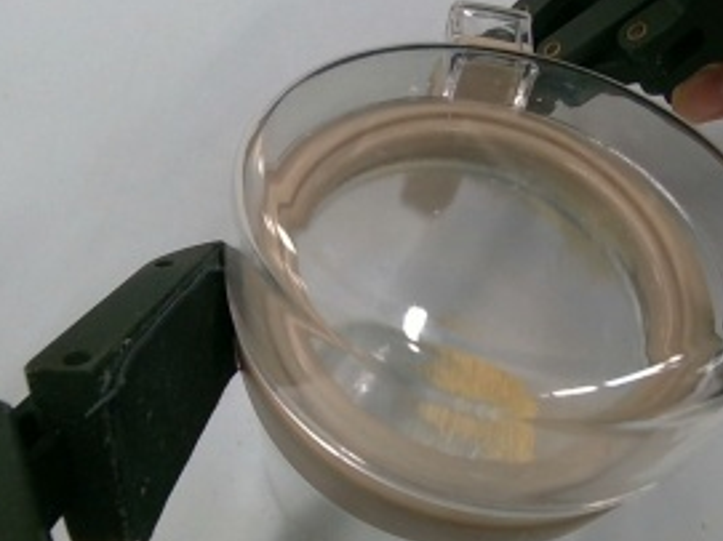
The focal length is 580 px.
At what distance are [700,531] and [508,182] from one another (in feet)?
0.430

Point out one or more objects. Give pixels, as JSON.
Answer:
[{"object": "glass jar", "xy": [494, 331]}]

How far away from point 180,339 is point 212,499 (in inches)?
3.68

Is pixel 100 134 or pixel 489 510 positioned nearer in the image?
pixel 489 510

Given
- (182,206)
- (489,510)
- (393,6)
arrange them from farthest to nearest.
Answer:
(393,6), (182,206), (489,510)

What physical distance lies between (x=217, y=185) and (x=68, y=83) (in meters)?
0.077

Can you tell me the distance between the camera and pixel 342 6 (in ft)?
0.912

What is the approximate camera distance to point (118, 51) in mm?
248

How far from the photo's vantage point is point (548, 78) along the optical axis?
0.114 m

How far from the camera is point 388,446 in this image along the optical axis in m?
0.076

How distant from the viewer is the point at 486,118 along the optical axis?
4.11 inches

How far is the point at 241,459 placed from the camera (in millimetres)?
166

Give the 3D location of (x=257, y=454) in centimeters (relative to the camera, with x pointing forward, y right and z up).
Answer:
(16.7, -2.9, -5.2)

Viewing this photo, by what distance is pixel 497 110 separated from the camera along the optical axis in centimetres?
10.7

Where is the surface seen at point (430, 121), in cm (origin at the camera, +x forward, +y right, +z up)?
(10.3, 1.3, 2.7)

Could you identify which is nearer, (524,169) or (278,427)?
(278,427)

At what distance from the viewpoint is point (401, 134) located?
0.338ft
